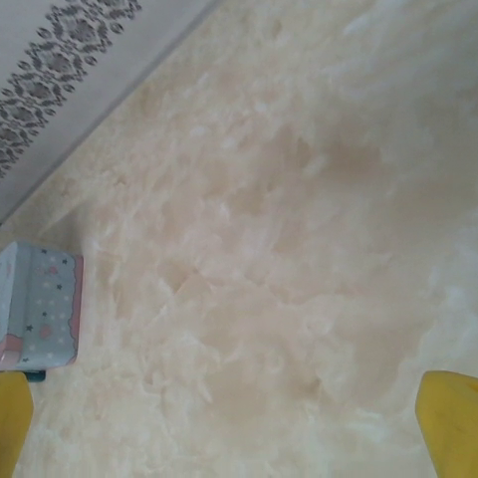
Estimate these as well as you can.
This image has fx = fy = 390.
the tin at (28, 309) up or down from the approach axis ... Down.
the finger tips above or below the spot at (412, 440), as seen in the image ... Above.
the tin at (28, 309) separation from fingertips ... 14.4 in.
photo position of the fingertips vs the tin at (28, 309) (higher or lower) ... Lower.
